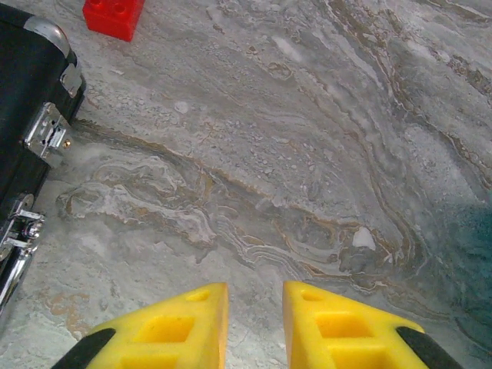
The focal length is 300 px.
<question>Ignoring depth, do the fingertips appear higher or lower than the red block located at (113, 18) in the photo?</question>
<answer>In the photo, the fingertips appear lower than the red block located at (113, 18).</answer>
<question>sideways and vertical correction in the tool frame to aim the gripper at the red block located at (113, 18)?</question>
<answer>The alignment correction needed for the red block located at (113, 18) in the tool frame is 10 centimeters to the left and 9 centimeters up.</answer>
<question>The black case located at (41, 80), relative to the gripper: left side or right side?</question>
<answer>Left!</answer>
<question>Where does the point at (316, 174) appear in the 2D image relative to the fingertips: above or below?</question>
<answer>The point at (316, 174) appears above the fingertips in the 2D image.</answer>
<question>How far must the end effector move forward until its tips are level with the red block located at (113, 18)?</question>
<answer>The red block located at (113, 18) is 18 centimeters ahead.</answer>
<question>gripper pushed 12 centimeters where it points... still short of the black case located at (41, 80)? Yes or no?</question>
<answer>No.</answer>
